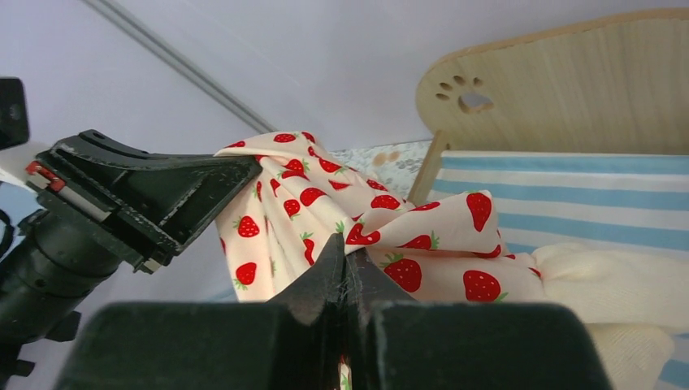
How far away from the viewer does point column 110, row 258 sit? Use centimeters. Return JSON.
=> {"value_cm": 23.9}
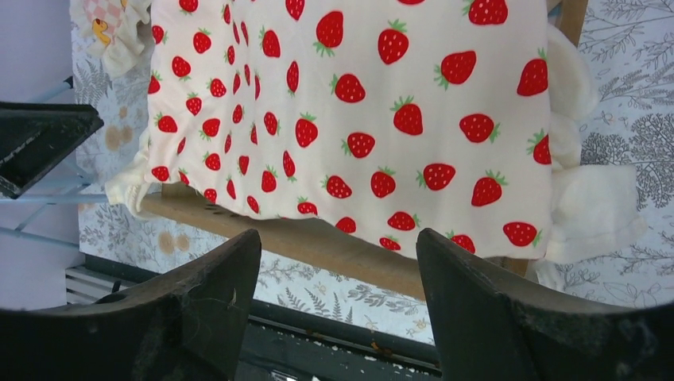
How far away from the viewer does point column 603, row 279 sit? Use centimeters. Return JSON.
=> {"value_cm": 31.1}
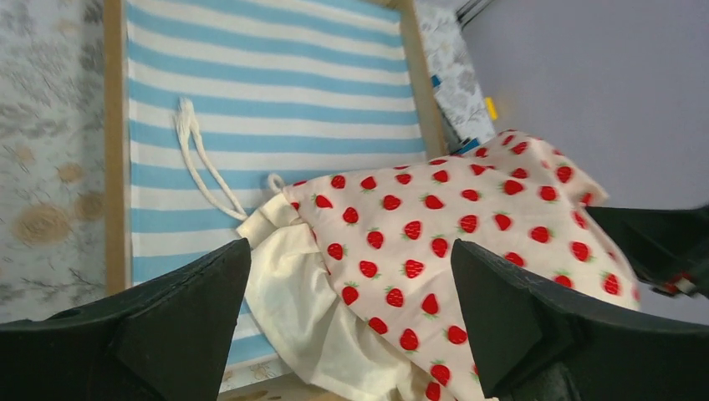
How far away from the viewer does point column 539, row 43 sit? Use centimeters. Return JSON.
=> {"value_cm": 70.5}
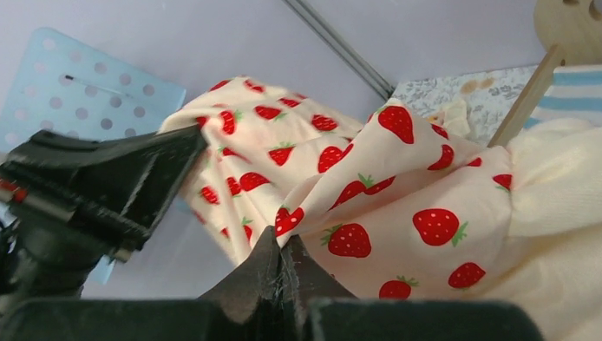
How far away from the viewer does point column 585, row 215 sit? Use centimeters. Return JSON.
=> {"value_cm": 15.5}
